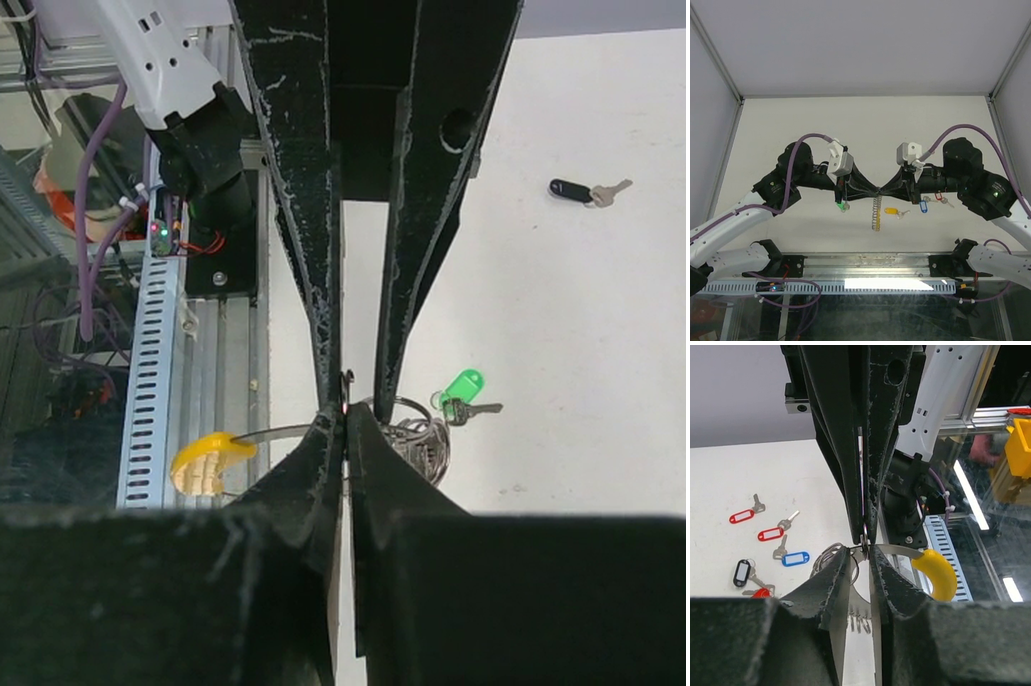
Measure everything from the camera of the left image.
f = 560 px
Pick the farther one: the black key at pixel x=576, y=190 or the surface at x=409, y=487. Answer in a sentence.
Out of the black key at pixel x=576, y=190 and the surface at x=409, y=487, the one further from the camera is the black key at pixel x=576, y=190.
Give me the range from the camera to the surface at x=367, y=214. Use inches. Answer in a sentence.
The estimated depth of the surface at x=367, y=214 from the camera is 22.6 inches.
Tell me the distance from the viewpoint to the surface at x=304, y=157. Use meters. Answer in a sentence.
The distance between the lens and the surface at x=304, y=157 is 0.130 meters.
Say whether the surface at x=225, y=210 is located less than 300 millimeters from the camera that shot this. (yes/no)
No.
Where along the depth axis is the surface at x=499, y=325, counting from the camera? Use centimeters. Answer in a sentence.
Measured from the camera, the surface at x=499, y=325 is 51.4 centimeters away.
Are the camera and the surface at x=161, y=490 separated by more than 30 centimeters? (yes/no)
Yes.
